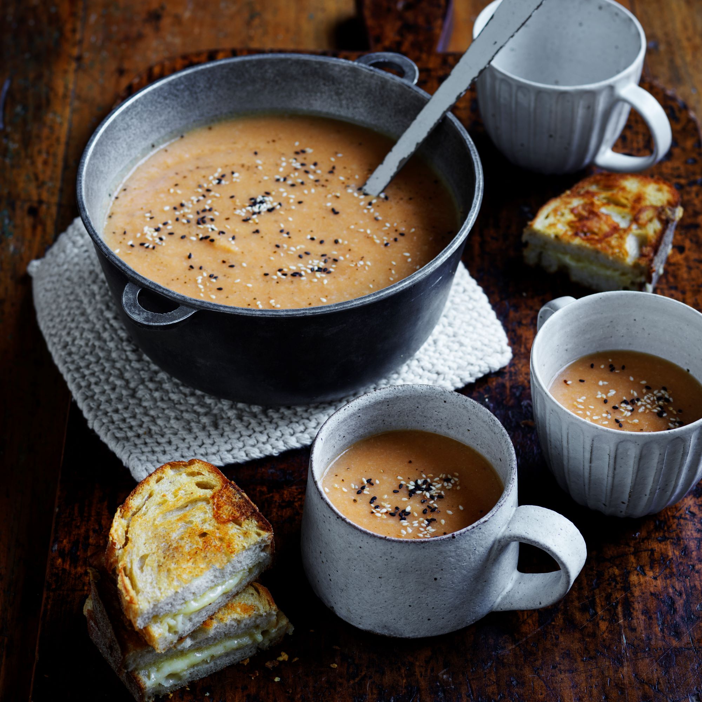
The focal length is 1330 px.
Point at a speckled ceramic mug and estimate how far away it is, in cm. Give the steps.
Pixel: (434, 561)
Opposite edges: (310, 467), (558, 597)
Apparent size = √((558 − 310)² + (597 − 467)²) = 280 px
Real size ≈ 12.9 cm
Distance from the camera = focal length × real size / apparent size = 1330 × 12.9 / 280 = 61.3 cm
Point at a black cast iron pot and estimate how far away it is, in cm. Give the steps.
Pixel: (277, 334)
Opposite edges: (263, 56), (291, 401)
Apparent size = √((291 − 263)² + (401 − 56)²) = 346 px
Real size ≈ 18.1 cm
Distance from the camera = focal length × real size / apparent size = 1330 × 18.1 / 346 = 69.6 cm
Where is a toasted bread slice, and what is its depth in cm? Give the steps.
Pixel: (184, 548)
Opposite edges: (141, 635), (222, 474)
Apparent size = √((222 − 141)² + (635 − 474)²) = 180 px
Real size ≈ 8.4 cm
Distance from the camera = focal length × real size / apparent size = 1330 × 8.4 / 180 = 62.1 cm
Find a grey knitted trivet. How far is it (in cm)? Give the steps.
Pixel: (197, 415)
Opposite edges: (57, 363), (506, 363)
Apparent size = 506 − 57 = 449 px
Real size ≈ 24.7 cm
Distance from the camera = focal length × real size / apparent size = 1330 × 24.7 / 449 = 73.2 cm
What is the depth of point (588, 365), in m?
0.688
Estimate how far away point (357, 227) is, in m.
0.740
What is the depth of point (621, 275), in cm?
77.0
